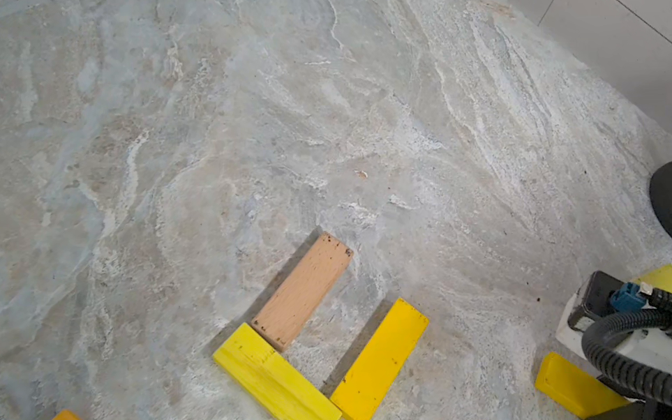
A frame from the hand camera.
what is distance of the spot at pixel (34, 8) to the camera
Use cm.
Roughly 44.0 cm from the viewpoint.

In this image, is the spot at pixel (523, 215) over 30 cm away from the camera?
yes

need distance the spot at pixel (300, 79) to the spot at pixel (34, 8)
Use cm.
My estimate is 22.1 cm.

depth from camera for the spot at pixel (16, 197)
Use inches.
Around 14.2 in.

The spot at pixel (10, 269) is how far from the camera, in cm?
Roughly 33.5 cm from the viewpoint.

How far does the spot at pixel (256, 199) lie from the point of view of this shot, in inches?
Approximately 15.3 in.

